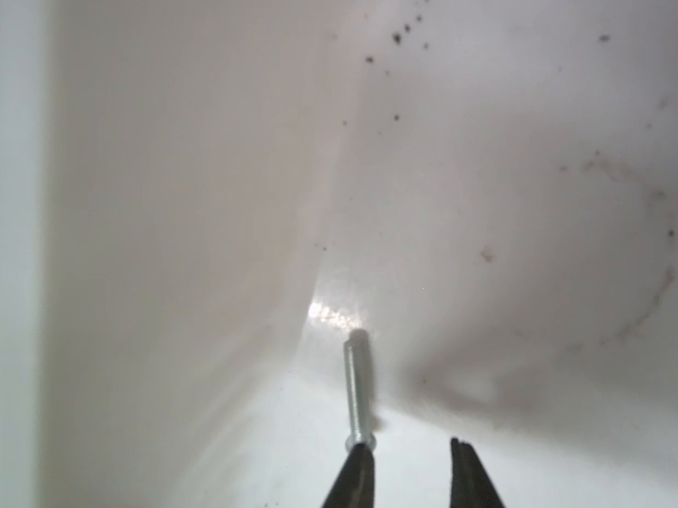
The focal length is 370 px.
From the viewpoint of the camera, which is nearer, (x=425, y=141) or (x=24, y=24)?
(x=425, y=141)

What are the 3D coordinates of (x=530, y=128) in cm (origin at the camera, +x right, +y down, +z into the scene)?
(4.5, -2.7, 7.9)

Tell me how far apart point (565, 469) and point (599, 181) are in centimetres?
8.1

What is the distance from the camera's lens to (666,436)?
0.292 ft

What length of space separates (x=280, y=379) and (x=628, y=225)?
0.105 m

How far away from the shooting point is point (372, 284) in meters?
0.102

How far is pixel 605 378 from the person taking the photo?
0.090 m

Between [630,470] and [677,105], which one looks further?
[630,470]

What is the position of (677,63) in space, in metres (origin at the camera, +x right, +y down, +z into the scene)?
(0.073, -0.039, 0.068)

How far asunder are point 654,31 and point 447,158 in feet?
0.164

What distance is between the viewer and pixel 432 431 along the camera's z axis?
4.34 inches

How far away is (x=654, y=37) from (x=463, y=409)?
0.099 m

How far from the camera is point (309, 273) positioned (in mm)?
105

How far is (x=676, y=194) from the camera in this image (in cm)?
7.3

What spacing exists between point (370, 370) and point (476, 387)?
0.104ft

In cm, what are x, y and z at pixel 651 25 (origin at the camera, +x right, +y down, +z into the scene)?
(6.7, -4.6, 6.8)

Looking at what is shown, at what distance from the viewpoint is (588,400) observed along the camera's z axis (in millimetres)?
93

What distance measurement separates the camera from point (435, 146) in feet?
0.281

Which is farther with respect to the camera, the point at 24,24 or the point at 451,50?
the point at 24,24

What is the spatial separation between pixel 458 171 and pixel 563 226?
29 mm

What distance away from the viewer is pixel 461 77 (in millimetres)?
80
